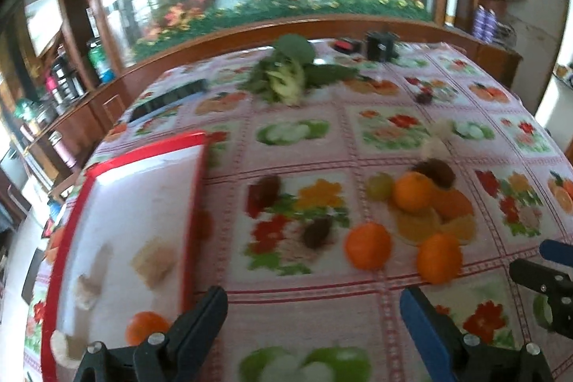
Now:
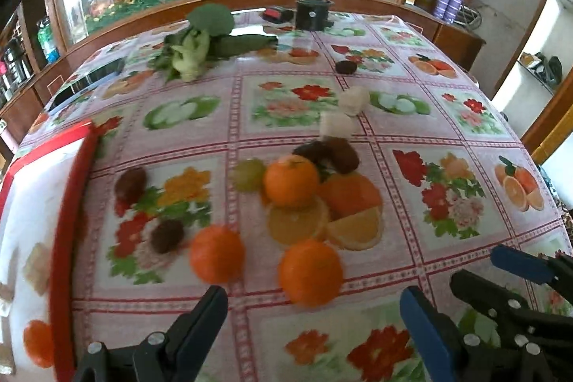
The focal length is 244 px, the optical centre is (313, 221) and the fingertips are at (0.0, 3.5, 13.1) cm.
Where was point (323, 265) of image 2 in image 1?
[451, 253]
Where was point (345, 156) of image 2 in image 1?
[445, 175]
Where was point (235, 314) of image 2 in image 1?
[380, 295]
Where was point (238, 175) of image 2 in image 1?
[371, 187]
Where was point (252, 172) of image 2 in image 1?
[383, 185]
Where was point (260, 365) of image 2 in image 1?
[401, 336]
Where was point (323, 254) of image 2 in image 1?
[450, 243]
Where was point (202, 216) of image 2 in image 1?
[341, 219]
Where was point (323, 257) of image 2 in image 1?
[450, 245]
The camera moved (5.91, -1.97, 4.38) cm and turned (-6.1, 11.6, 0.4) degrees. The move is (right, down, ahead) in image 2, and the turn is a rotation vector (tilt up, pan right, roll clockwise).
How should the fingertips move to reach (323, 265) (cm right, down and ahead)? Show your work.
Match in image 1: (451, 253)
Lens distortion: too large to triangulate
Estimated depth ≈ 12.4 cm
Right of the camera = (x - centre x) × depth / focal length = (323 - 313) × 12.4 / 244 = 0.5 cm
Down from the camera = (y - centre y) × depth / focal length = (265 - 221) × 12.4 / 244 = 2.2 cm
From the fingertips = (right, down, depth) - fingertips = (0.5, 2.2, 12.4) - (0.0, 3.5, 13.1) = (0.5, -1.3, -0.7) cm
Would closing now pinch that exact spot? maybe
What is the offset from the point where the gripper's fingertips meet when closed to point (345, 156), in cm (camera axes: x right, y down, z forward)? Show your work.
Match in image 1: (445, 175)
Lens distortion: too large to triangulate
Estimated depth ≈ 17.6 cm
Right of the camera = (x - centre x) × depth / focal length = (345 - 313) × 17.6 / 244 = 2.3 cm
Down from the camera = (y - centre y) × depth / focal length = (156 - 221) × 17.6 / 244 = -4.7 cm
From the fingertips = (right, down, depth) - fingertips = (2.3, -4.7, 17.6) - (0.0, 3.5, 13.1) = (2.3, -8.2, 4.5) cm
Would closing now pinch that exact spot? no
